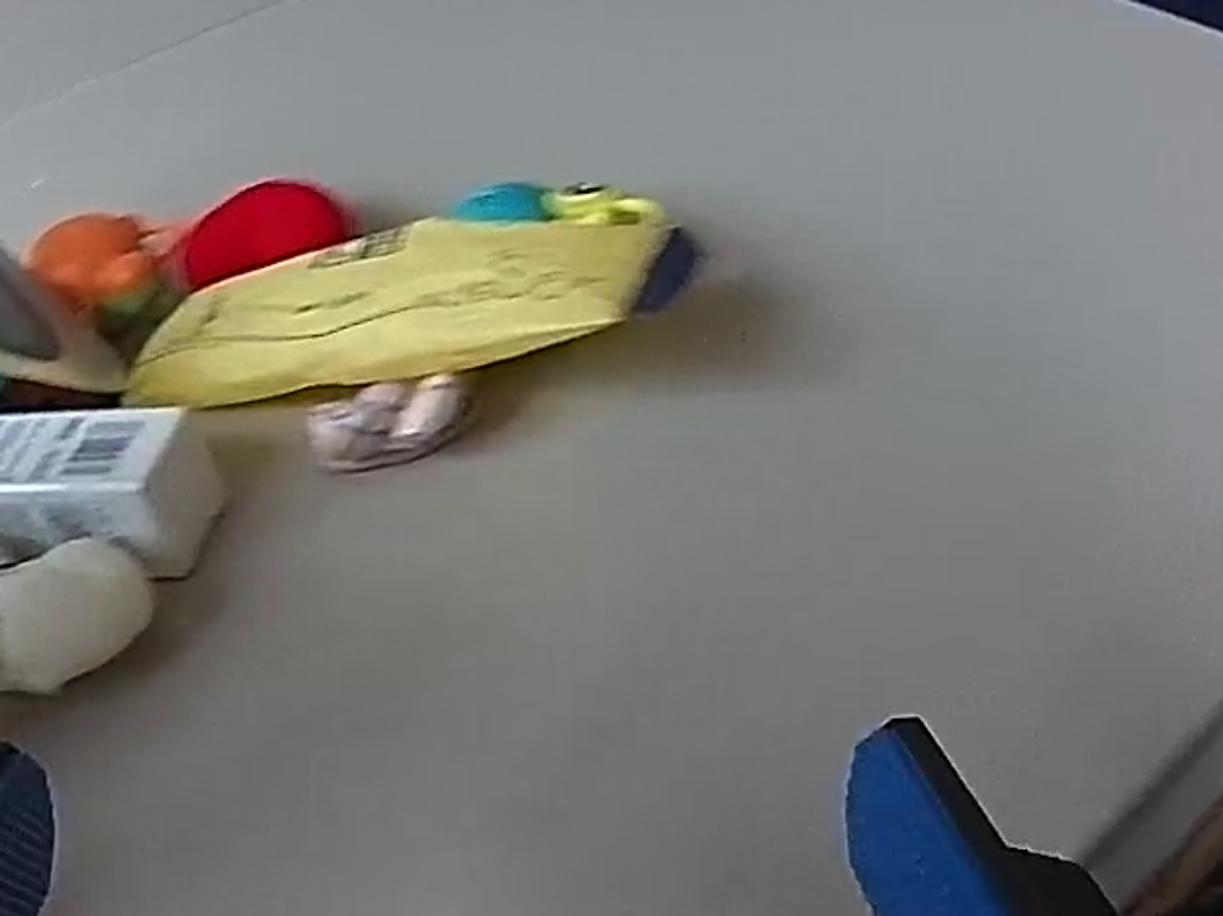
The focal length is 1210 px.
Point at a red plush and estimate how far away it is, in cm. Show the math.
Pixel: (276, 216)
Edges: (172, 253), (336, 200)
Apparent size = sqrt((336 - 172)^2 + (253 - 200)^2) = 172 px
Real size ≈ 4.8 cm
Distance = focal length * real size / apparent size = 1210 * 4.8 / 172 = 33.8 cm
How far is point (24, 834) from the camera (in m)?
0.11
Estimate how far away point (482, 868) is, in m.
0.18
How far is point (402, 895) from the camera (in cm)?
18.4
